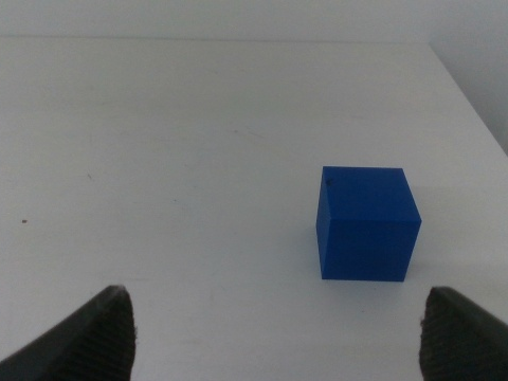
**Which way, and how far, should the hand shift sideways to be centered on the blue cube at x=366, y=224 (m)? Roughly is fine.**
right by 0.06

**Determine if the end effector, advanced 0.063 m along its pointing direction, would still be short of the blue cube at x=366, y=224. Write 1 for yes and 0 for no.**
1

